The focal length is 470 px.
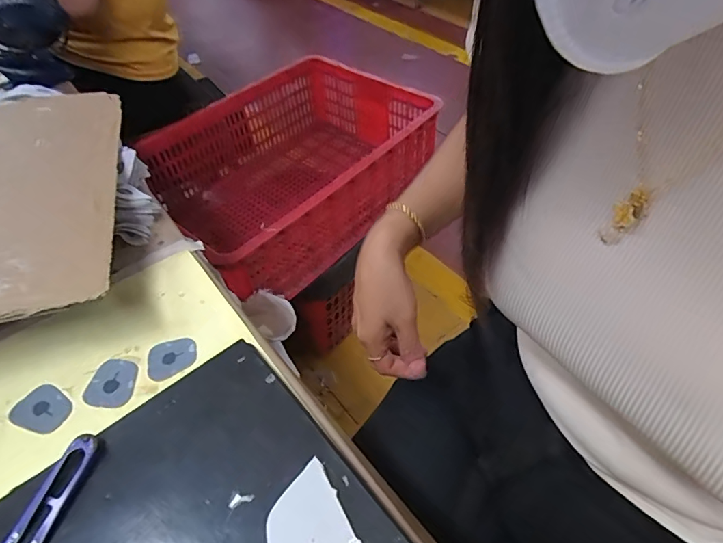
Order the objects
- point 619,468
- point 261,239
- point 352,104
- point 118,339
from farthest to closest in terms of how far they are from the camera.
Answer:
1. point 352,104
2. point 261,239
3. point 118,339
4. point 619,468

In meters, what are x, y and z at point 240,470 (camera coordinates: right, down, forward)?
(-0.075, 0.124, 0.294)

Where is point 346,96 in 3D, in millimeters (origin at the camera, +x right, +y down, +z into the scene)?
(-39, -445, 1194)

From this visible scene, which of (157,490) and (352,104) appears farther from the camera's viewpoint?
(352,104)

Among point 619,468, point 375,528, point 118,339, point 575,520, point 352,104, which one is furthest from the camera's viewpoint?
point 352,104

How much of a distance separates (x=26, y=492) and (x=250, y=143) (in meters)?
0.96

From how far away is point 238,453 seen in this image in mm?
302

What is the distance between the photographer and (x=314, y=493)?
0.28 m

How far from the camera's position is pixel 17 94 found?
21.54 inches

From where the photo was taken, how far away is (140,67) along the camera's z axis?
95.5 centimetres

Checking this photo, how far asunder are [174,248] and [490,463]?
1.134 ft

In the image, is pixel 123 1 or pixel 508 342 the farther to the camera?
pixel 123 1

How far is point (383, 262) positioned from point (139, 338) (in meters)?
0.21

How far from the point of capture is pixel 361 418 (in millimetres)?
1145

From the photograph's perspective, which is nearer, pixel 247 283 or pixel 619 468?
pixel 619 468

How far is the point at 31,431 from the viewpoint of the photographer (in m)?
0.34

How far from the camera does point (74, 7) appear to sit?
2.572 feet

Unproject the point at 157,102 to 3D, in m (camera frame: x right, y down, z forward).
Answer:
(-0.479, -0.396, 1.105)

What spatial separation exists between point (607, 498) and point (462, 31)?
2709 millimetres

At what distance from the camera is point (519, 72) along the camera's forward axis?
0.20 metres

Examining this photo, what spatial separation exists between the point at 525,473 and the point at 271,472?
193mm

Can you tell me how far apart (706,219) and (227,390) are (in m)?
0.29

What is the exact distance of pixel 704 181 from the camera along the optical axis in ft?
0.60
